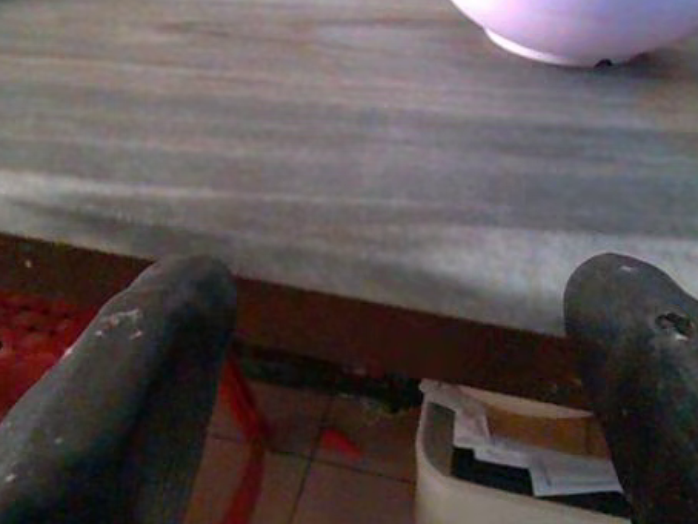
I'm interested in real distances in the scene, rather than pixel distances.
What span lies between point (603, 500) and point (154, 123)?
0.601 m

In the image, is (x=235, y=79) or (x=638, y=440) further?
(x=235, y=79)

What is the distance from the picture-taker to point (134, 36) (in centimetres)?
25.5

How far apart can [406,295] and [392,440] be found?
75.5 cm

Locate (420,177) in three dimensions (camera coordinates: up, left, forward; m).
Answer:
(0.025, -0.021, 0.183)

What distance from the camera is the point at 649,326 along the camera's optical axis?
0.075 metres

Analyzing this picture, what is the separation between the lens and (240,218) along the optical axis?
0.558 feet

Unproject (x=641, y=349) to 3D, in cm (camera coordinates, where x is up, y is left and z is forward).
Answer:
(-1.1, -3.6, 7.5)

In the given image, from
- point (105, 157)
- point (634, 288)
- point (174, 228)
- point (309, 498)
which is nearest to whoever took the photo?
point (634, 288)

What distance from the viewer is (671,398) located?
0.224 feet

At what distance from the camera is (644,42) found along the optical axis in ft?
0.684

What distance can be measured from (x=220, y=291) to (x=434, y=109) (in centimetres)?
13.7

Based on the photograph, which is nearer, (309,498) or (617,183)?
(617,183)

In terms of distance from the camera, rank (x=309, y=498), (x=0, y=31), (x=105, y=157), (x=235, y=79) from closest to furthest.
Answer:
(x=105, y=157), (x=235, y=79), (x=0, y=31), (x=309, y=498)

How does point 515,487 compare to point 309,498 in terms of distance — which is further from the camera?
point 309,498

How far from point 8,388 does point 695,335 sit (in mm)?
458

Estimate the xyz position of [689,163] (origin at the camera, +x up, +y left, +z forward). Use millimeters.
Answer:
(30, -103, 186)

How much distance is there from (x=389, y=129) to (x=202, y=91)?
7.0 centimetres

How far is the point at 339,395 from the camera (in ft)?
2.988

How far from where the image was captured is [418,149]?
193 mm

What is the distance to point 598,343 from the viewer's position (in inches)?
3.46

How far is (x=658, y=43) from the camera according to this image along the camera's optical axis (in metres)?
0.211
